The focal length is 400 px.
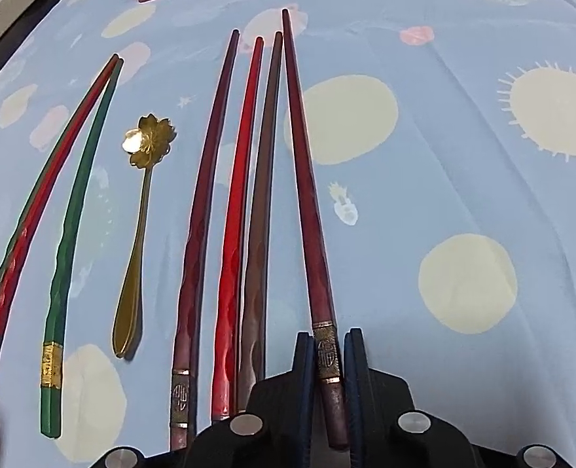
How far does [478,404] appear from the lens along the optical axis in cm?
10.3

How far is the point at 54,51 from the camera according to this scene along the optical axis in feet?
1.04

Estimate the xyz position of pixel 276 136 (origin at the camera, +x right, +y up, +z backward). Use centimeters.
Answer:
(-0.5, 4.3, -17.6)

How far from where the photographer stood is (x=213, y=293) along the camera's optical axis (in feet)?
0.47

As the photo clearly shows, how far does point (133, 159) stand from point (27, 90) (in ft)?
0.68

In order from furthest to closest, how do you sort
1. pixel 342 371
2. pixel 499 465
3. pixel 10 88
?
pixel 10 88 > pixel 342 371 > pixel 499 465

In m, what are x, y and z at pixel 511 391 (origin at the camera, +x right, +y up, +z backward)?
(0.066, -0.047, -0.102)

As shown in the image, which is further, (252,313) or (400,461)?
(252,313)

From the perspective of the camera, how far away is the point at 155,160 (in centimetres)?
18.8

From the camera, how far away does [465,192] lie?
0.457 feet

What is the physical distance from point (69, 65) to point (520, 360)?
14.10 inches

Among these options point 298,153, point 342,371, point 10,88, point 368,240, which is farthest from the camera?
point 10,88

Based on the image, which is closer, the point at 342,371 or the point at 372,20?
the point at 342,371

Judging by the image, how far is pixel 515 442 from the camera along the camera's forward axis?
0.09 meters

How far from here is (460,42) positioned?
18.2 centimetres

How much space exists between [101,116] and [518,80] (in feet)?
0.76

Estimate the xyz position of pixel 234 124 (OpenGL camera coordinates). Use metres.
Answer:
(-0.026, 0.052, -0.187)

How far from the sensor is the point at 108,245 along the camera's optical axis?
0.557 feet

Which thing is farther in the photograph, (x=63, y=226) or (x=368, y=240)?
(x=63, y=226)

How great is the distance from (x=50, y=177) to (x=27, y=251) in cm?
4.8

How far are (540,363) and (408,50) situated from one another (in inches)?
6.27

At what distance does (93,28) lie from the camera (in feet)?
1.03
